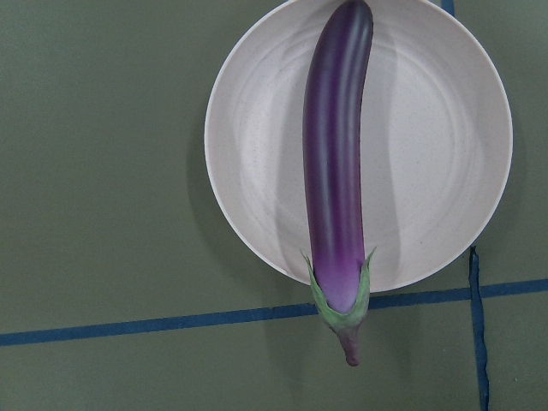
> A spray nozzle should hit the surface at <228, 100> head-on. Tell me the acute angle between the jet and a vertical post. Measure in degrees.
42°.
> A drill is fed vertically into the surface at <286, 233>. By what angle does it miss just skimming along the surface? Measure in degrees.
64°.
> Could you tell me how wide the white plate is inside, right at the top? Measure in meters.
0.218 m.
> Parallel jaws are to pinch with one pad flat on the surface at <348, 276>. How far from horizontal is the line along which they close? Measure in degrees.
73°.
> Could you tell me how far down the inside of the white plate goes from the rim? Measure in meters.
0.026 m.
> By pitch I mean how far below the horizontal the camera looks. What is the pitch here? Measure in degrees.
89°.
